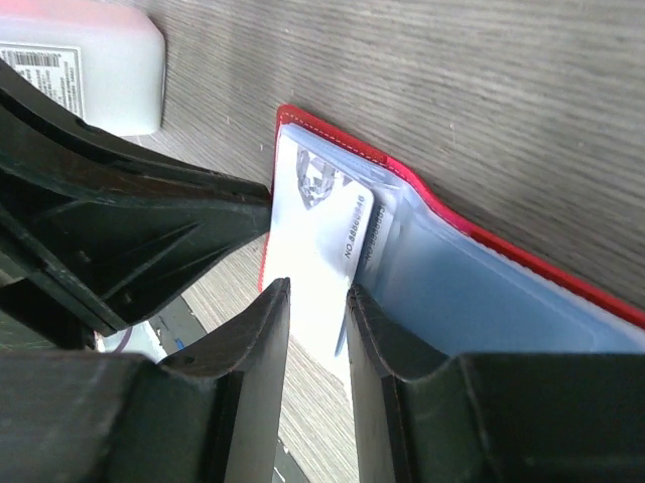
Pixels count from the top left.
depth at point x=510, y=180	10.1 cm
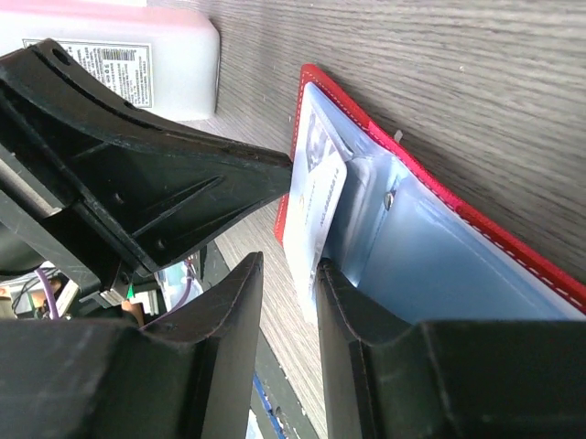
depth at point x=93, y=112	13.8 cm
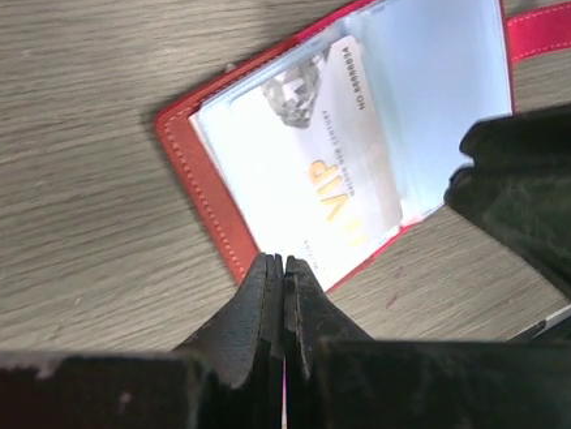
depth at point x=569, y=155	13.4 cm
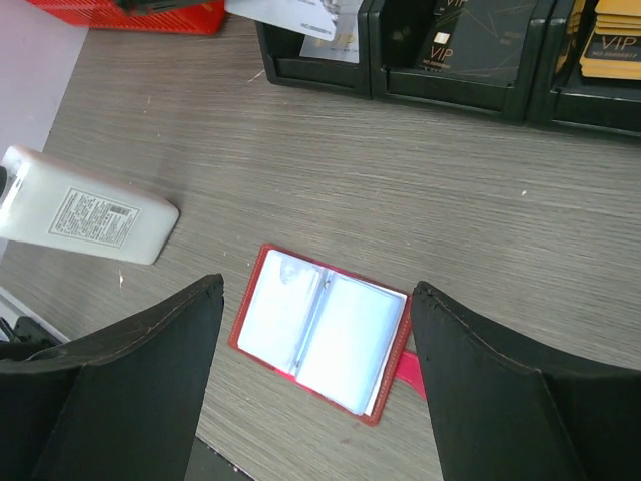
depth at point x=424, y=50	32.8 cm
